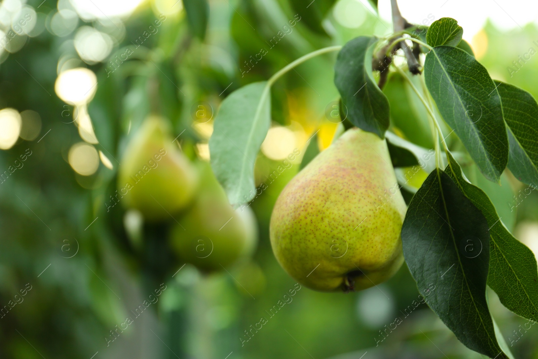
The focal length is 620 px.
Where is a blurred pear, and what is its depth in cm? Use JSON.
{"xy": [214, 228], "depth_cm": 53.7}
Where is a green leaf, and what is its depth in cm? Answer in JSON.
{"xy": [469, 106], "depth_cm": 27.3}
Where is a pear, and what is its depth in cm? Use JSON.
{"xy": [340, 217], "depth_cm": 28.4}
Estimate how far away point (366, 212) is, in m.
0.29
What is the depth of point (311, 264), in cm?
29.5
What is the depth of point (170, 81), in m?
0.56
